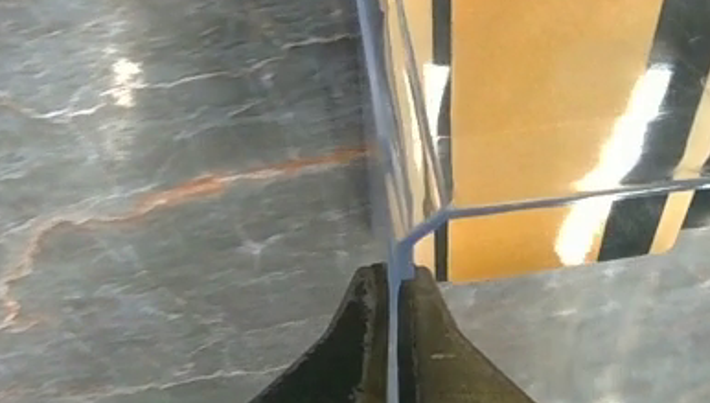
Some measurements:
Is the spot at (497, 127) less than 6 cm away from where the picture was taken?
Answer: no
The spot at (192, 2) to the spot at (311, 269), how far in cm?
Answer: 8.5 cm or so.
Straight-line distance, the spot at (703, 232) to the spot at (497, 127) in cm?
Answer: Just about 8.8 cm.
